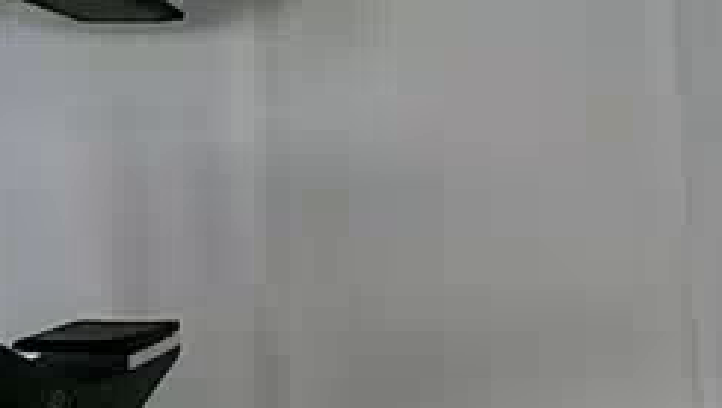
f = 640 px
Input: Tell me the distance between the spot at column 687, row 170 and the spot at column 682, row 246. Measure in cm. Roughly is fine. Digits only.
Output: 5
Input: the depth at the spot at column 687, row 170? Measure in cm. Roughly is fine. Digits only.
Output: 40
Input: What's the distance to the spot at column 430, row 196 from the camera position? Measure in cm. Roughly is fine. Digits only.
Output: 35
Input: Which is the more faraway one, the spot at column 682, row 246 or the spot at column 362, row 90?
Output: spot at column 682, row 246
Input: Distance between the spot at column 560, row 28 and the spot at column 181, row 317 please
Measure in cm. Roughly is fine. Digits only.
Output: 27
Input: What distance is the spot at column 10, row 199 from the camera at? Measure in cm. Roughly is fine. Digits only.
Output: 29
